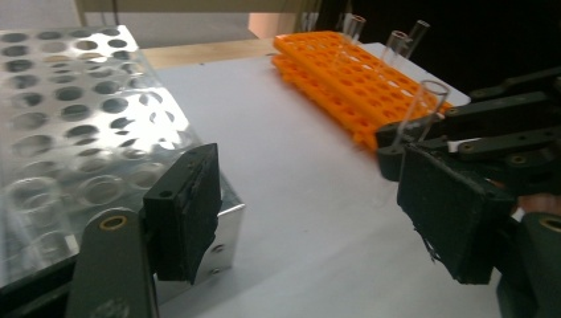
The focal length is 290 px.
What is the depth separation between the spot at pixel x=559, y=139 and the spot at pixel x=163, y=101, the farther of the two in millimetres? Roughly is fine. Answer in JSON. -> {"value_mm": 78}
